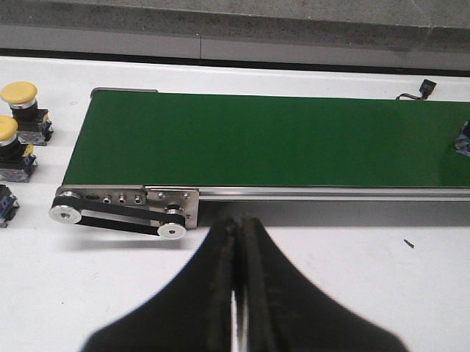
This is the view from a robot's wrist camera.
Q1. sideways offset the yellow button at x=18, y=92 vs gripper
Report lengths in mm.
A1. left by 243mm

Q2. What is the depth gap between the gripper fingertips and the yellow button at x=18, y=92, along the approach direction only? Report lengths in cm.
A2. 32.5cm

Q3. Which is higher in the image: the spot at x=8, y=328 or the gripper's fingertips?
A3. the gripper's fingertips

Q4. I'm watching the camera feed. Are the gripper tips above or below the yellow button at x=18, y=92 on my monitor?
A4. below

